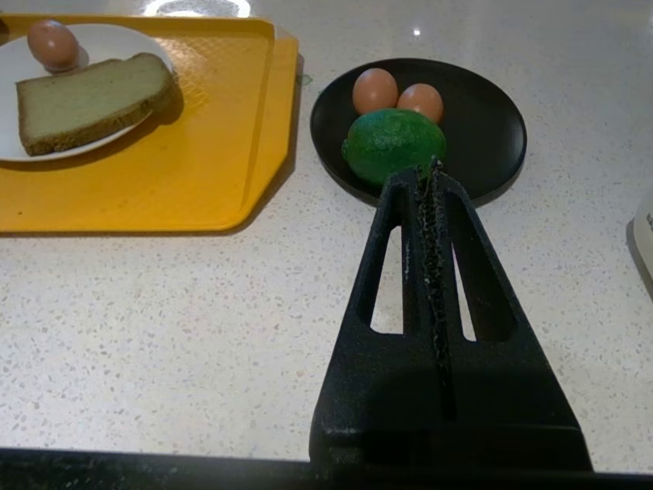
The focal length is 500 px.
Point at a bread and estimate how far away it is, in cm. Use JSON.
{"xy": [82, 103], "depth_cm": 44.9}
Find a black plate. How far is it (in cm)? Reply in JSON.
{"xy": [483, 129], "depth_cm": 48.1}
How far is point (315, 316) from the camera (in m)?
0.365
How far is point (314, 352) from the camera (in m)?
0.349
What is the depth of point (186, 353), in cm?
34.3
